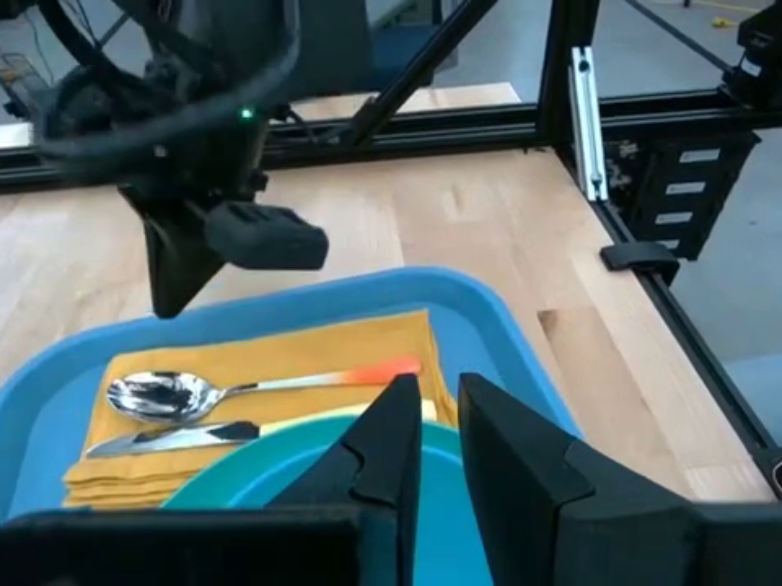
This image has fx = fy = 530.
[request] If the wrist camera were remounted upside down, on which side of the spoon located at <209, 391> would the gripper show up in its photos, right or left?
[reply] left
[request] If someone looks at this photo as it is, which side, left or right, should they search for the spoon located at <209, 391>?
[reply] left
